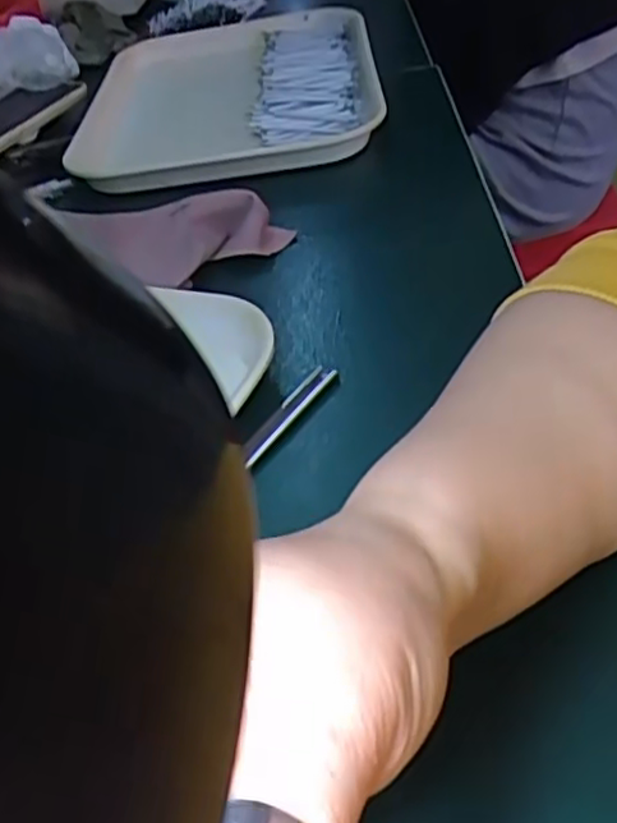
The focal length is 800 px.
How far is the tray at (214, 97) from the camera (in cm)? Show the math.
Edges: (62, 156), (386, 101)
Actual span ≈ 26.7 cm
Span in the image = √((386 - 62)² + (156 - 101)²) = 329 px
Distance = focal length · actual span / span in the image = 800 · 26.7 / 329 = 64.9 cm
